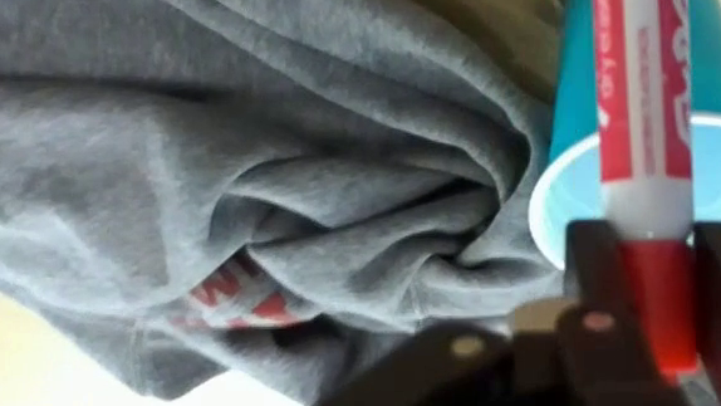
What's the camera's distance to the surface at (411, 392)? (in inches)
That's 4.3in.
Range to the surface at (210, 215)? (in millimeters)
It's about 390mm away.
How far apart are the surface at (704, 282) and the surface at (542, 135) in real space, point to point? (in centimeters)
Approximately 20.7cm.
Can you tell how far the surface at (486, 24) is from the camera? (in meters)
Somewhere near 0.402m.
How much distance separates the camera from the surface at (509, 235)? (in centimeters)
Roughly 36.7cm.
